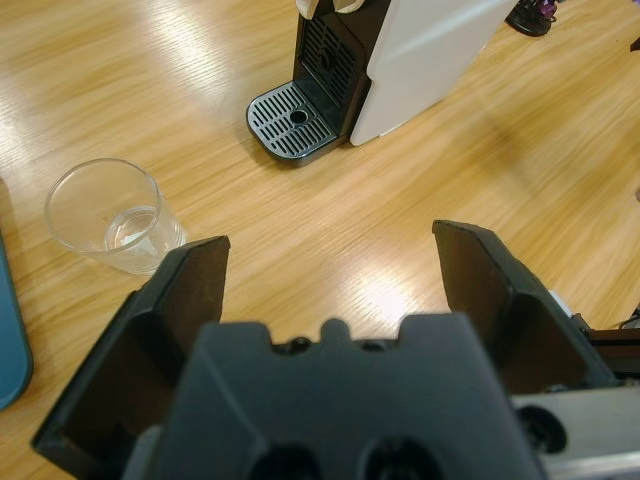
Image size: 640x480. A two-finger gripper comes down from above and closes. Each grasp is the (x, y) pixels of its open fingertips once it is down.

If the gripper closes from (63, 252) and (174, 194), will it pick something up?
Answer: Yes

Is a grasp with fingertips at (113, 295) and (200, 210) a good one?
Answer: No

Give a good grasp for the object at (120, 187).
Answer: [[63, 256], [161, 178]]

